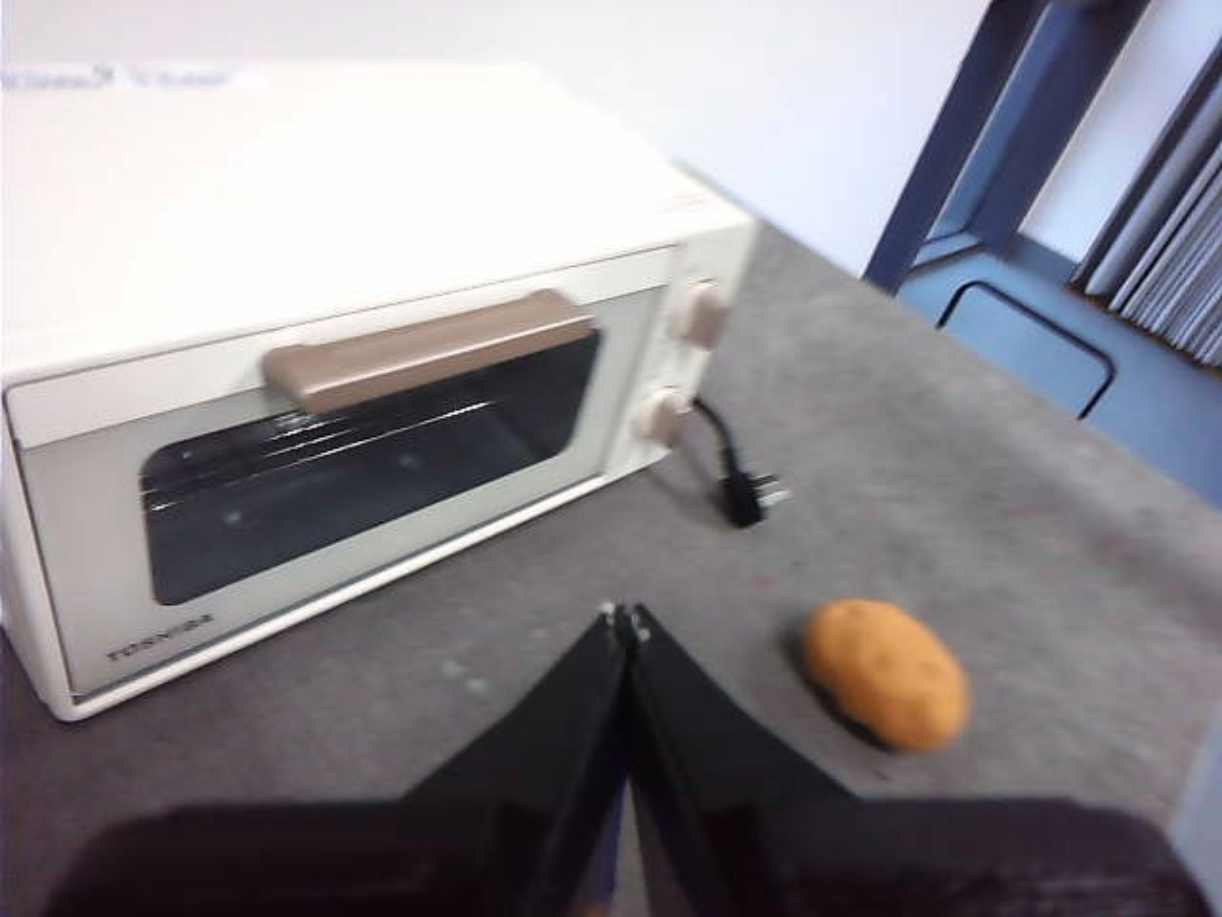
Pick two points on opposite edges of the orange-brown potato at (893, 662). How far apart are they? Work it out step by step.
Actual size ≈ 7.4 cm
Edge pixels: (837, 719), (929, 627)
Apparent size = sqrt((929 - 837)^2 + (719 - 627)^2) = 130 px
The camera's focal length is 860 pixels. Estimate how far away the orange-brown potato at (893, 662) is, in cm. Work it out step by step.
Depth = focal length * actual size / apparent size = 860 * 7.4 / 130 = 49.0 cm
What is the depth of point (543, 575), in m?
0.513
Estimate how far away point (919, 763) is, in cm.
48.5
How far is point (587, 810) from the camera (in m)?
0.090
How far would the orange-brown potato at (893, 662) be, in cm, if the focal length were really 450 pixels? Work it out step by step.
Depth = focal length * actual size / apparent size = 450 * 7.4 / 130 = 25.6 cm
